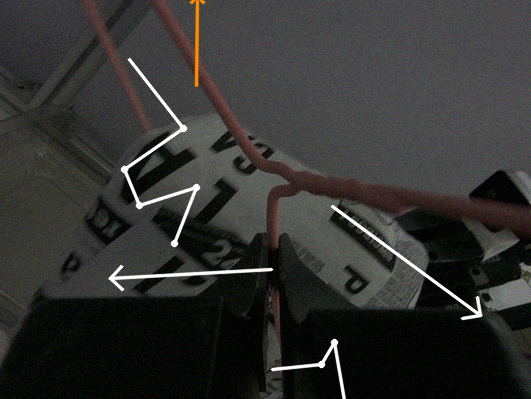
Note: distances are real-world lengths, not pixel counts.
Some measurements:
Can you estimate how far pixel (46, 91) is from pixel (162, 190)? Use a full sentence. The Euclidean distance from pixel (162, 190) to pixel (46, 91) measures 18.6 inches.
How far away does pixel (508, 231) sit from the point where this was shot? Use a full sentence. From the lens, pixel (508, 231) is about 10.2 inches away.
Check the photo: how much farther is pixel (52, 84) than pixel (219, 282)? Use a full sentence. From the viewpoint, pixel (52, 84) is farther than pixel (219, 282) by approximately 16.1 inches.
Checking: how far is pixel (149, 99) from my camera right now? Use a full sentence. As far as I can tell, pixel (149, 99) is 21.3 inches from the camera.
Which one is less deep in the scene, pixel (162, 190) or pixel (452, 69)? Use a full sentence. Of the two, pixel (162, 190) and pixel (452, 69), the one nearest the camera is pixel (162, 190).
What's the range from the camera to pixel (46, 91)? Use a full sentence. The depth of pixel (46, 91) is 20.0 inches.
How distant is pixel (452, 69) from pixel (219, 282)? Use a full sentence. Between pixel (219, 282) and pixel (452, 69), the distance is 21.0 inches.
